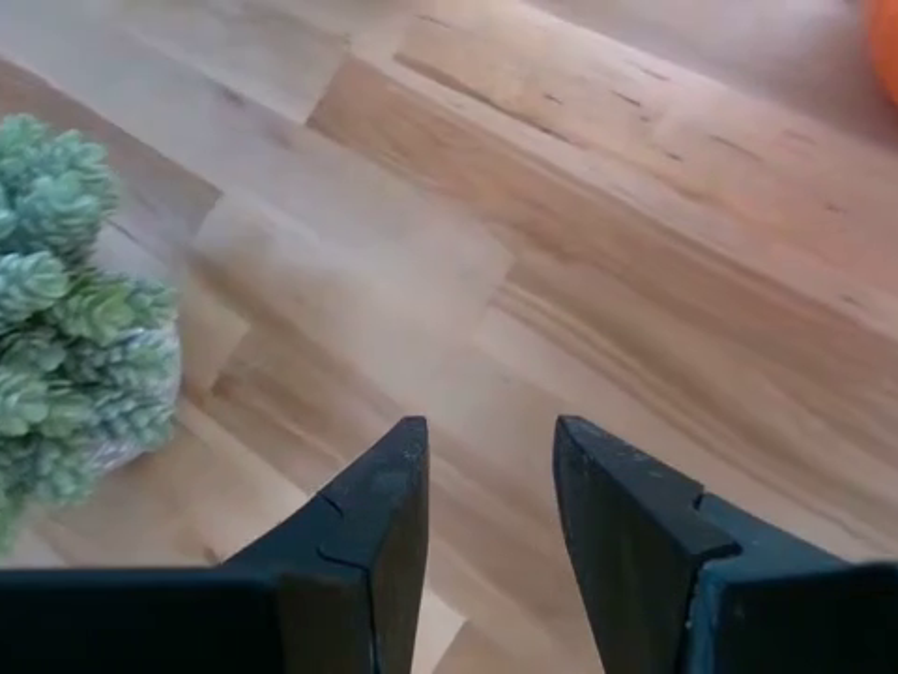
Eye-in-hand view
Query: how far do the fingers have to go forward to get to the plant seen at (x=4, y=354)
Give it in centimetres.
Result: Around 6.6 cm to go.
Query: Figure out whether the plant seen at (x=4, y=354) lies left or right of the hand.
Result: left
